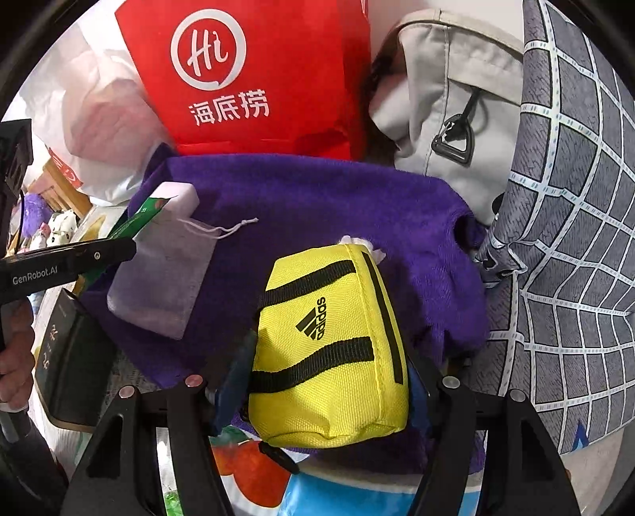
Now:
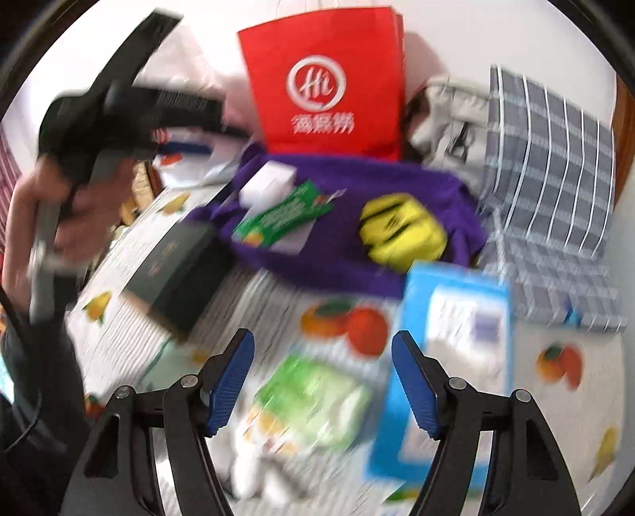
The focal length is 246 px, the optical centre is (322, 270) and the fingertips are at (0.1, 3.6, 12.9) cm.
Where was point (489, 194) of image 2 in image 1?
[514, 239]
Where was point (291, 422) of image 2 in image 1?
out of view
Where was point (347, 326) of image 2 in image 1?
[238, 463]
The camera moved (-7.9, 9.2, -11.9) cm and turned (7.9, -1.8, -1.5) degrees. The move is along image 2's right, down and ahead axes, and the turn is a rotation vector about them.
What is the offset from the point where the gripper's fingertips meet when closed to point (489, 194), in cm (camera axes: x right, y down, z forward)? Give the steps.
Match in image 1: (514, 239)
Lens distortion: too large to triangulate
Estimated depth ≈ 23.2 cm
Right of the camera ≈ 19.9 cm
Down from the camera ≈ -9.0 cm
Offset = (right, down, depth) - fingertips = (19.9, -9.0, 23.2) - (0.1, 3.6, 12.9) = (19.8, -12.6, 10.3) cm
Would closing now pinch that exact spot? no
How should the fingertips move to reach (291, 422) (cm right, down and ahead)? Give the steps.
Match in image 1: out of view, so can't triangulate
Estimated depth ≈ 14.6 cm
Right of the camera ≈ -2.2 cm
Down from the camera ≈ 10.6 cm
Offset = (right, down, depth) - fingertips = (-2.2, 10.6, 14.6) - (0.1, 3.6, 12.9) = (-2.3, 7.0, 1.7) cm
Would closing now pinch that exact spot? no
